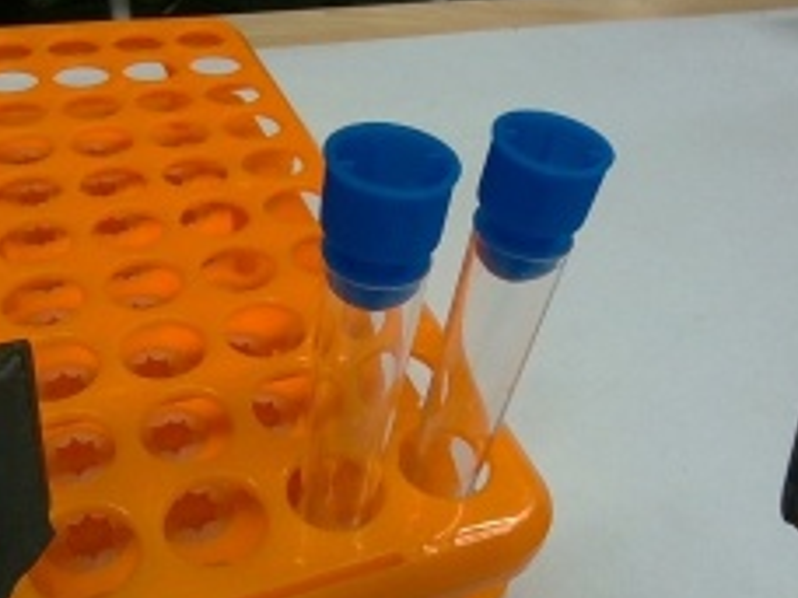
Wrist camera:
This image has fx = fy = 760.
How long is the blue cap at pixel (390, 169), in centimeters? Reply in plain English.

I'd put the blue cap at pixel (390, 169) at 2.3 cm.

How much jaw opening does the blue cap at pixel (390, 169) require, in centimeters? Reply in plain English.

Maybe 1.4 cm.

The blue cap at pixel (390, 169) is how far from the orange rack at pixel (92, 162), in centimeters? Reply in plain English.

Looks like 14.7 cm.

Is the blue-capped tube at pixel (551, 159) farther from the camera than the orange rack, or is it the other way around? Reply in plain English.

The orange rack is the more distant one.

